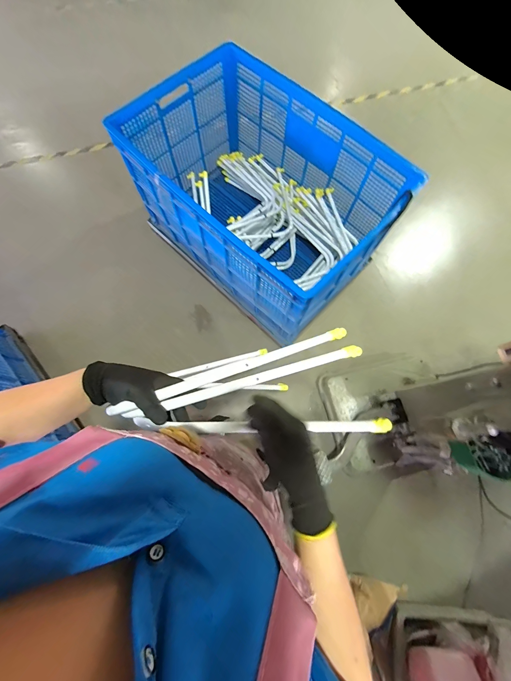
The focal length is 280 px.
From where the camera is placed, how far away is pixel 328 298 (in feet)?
4.21

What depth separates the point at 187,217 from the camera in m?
1.18

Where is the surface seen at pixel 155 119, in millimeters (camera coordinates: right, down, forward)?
(-429, -946, 1200)

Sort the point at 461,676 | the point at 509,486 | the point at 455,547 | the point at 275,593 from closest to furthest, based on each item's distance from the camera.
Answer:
the point at 275,593, the point at 461,676, the point at 455,547, the point at 509,486

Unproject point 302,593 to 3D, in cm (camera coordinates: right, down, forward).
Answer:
(3.5, 18.7, 20.8)

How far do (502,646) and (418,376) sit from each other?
1.12 metres

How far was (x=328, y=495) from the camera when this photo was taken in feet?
4.60

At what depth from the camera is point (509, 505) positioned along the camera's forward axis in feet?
5.09

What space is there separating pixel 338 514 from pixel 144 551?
1.46 m

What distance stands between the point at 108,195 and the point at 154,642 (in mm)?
2643

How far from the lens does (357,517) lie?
1.35m

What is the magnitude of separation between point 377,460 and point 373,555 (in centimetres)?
43.2

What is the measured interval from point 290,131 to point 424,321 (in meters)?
1.25

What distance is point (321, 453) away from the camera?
1.21m

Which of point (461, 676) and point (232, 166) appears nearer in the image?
point (461, 676)

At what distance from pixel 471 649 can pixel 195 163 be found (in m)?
2.51

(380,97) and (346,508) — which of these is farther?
(380,97)

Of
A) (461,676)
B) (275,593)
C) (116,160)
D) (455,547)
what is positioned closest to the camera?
(275,593)

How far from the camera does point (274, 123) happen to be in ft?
4.59

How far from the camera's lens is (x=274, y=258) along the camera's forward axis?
1.52m

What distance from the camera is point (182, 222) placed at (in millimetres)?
1231

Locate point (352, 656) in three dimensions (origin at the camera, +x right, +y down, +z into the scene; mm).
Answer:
(95, 310, 276)
